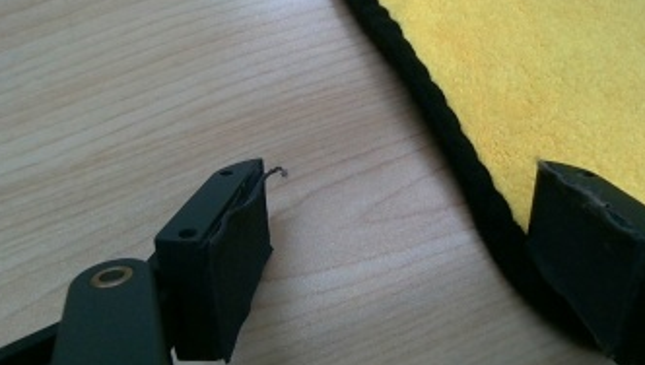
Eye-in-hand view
How far off is point (x=484, y=224) from whoever took this picture?
a: 11.3 inches
b: 4.2 inches
c: 6.9 inches
b: 4.2 inches
How far off is point (x=88, y=249) from whoever took this picture?
a: 7.0 inches
b: 4.4 inches
b: 4.4 inches
How far off is point (x=255, y=22) from whoever took this picture?
a: 4.0 inches
b: 5.8 inches
b: 5.8 inches
How far off is point (x=156, y=22) from whoever took this picture?
a: 5.8 inches
b: 10.6 inches
c: 19.4 inches
a: 5.8 inches
